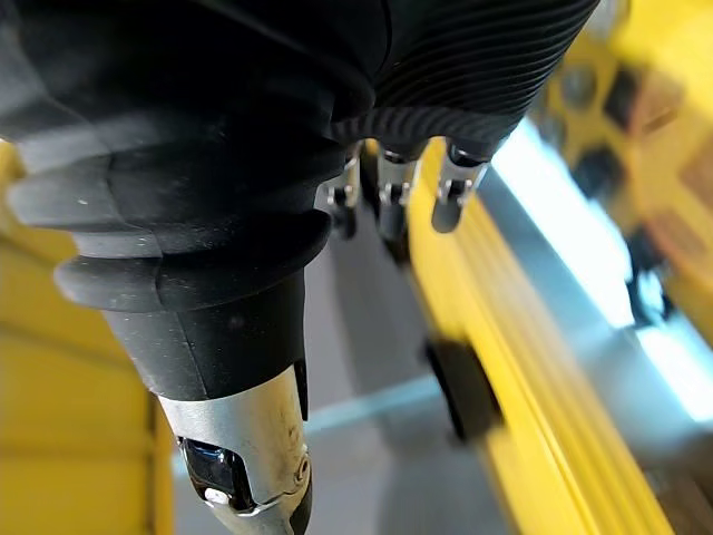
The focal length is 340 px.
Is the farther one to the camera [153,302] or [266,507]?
[266,507]

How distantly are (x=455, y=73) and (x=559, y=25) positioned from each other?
22 millimetres

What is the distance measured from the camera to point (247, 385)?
0.246 feet

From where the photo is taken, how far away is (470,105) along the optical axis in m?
0.09

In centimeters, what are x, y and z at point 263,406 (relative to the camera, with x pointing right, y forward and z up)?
(-2.0, 7.9, -2.9)

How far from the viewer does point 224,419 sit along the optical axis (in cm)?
7.7

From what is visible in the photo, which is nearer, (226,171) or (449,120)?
(226,171)

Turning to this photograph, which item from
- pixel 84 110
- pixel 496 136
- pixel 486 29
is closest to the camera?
pixel 84 110

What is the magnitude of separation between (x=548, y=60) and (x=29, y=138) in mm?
101

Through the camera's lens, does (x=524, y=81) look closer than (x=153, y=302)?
No

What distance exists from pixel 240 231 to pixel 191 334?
0.077 ft

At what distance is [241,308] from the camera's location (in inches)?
2.58

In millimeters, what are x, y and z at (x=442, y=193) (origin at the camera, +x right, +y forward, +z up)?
(48, 167, 44)

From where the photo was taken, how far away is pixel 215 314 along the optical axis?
2.52 inches

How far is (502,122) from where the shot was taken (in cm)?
9.4

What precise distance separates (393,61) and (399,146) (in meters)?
0.07

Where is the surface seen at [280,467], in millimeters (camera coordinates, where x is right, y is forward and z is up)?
(-18, 89, -49)

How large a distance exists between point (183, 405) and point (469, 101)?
0.332 feet

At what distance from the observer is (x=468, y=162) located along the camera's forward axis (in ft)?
0.46

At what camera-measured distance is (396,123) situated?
90 mm

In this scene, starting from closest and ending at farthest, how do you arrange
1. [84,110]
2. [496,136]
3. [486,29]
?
[84,110] < [486,29] < [496,136]

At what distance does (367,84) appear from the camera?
6.1 centimetres
